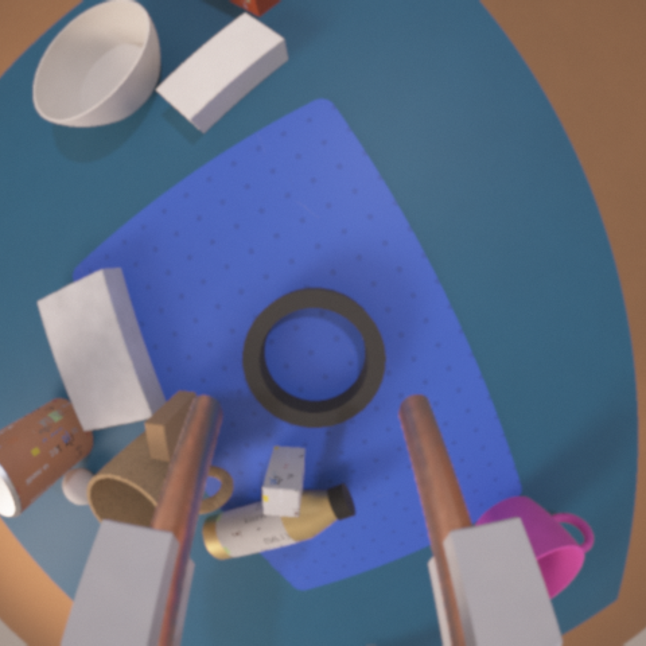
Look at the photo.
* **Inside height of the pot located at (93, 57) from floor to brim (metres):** 0.050
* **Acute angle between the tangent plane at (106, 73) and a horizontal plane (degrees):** 0
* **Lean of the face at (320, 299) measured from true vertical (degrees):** 89
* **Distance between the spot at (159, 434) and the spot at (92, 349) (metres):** 0.096
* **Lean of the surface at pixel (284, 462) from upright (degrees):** 0
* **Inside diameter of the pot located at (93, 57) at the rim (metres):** 0.112
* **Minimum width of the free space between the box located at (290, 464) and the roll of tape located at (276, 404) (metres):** 0.031
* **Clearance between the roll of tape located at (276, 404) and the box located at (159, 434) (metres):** 0.053
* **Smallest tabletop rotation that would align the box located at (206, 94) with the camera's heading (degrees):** 43
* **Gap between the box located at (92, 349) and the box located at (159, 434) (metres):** 0.012
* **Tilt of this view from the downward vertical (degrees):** 10
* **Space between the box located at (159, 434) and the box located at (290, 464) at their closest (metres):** 0.067
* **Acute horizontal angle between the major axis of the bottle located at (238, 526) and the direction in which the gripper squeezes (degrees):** 25
